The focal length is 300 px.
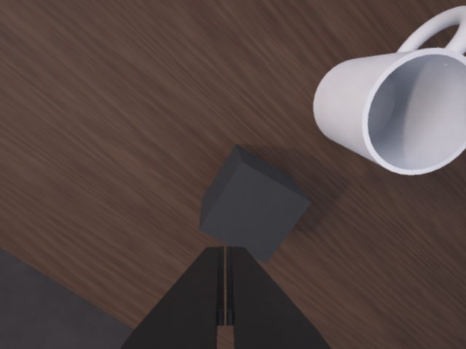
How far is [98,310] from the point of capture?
52.8 centimetres

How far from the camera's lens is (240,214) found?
0.21 meters

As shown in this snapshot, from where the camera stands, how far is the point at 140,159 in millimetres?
250

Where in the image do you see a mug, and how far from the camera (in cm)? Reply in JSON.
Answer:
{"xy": [404, 103], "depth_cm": 23.2}

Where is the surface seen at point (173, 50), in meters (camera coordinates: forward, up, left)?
(0.226, 0.094, 0.045)

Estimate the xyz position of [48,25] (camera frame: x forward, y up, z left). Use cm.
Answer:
(21.6, 10.8, 13.3)

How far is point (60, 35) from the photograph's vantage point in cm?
21.8

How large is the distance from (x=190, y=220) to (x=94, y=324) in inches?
14.47

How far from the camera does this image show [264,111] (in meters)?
0.24

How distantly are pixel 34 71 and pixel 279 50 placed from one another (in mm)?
185

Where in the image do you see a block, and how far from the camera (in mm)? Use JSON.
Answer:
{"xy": [251, 204], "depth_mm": 206}

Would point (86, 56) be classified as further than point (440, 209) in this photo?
No

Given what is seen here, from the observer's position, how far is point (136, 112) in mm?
238

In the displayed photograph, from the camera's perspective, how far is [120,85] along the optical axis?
9.11 inches

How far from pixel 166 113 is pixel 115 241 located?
4.92 inches

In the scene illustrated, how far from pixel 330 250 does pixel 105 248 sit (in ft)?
0.69

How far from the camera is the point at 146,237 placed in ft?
0.89

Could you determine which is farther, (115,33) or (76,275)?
(76,275)

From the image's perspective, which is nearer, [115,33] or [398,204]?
[115,33]
